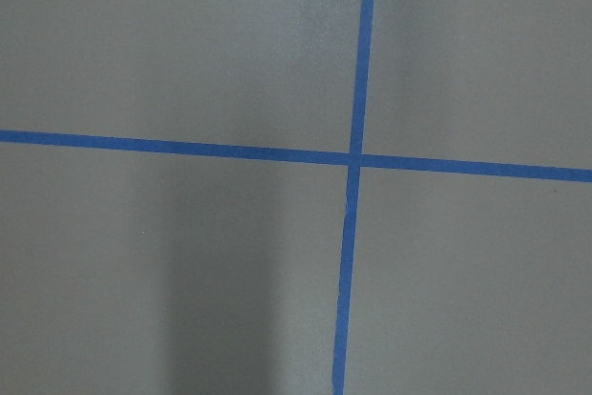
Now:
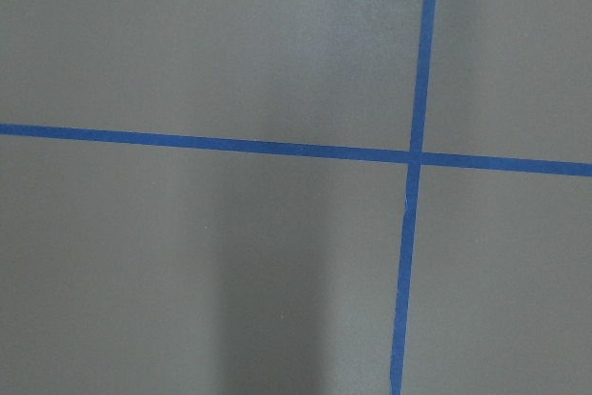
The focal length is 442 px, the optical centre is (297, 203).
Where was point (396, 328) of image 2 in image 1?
[337, 330]
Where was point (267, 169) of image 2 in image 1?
[207, 171]
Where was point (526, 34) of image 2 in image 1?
[461, 37]
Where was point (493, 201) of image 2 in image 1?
[431, 202]
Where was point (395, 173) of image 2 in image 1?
[335, 174]
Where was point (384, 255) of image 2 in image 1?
[325, 257]
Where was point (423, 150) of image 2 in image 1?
[363, 152]
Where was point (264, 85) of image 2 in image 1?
[203, 86]
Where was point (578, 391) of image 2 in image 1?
[513, 387]
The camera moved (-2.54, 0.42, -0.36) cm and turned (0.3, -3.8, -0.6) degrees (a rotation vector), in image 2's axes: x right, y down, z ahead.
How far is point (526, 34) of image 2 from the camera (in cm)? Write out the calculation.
Same point in image 1: (461, 37)
Lens distortion: small
With the camera's turn undone = (461, 37) rotated by (-0.3, 3.8, 0.6) degrees = (497, 37)
Shift in x = 497 − 526 = -29 px
Pixels from centre = 497 − 297 = 200 px
Depth = (focal length × move right − pixels from centre × move ahead) / shift = (442 × (-2.54) − 200 × (-0.36)) / (-29) = (-1122.68 − (-72)) / (-29) = -1050.68 / (-29) = 36.2 cm
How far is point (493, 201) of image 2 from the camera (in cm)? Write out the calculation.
Same point in image 1: (431, 202)
Lens distortion: small
With the camera's turn undone = (431, 202) rotated by (-0.3, 3.8, 0.6) degrees = (464, 206)
Shift in x = 464 − 493 = -29 px
Pixels from centre = 464 − 297 = 167 px
Depth = (focal length × move right − pixels from centre × move ahead) / shift = (442 × (-2.54) − 167 × (-0.36)) / (-29) = (-1122.68 − (-60.12)) / (-29) = -1062.56 / (-29) = 36.6 cm
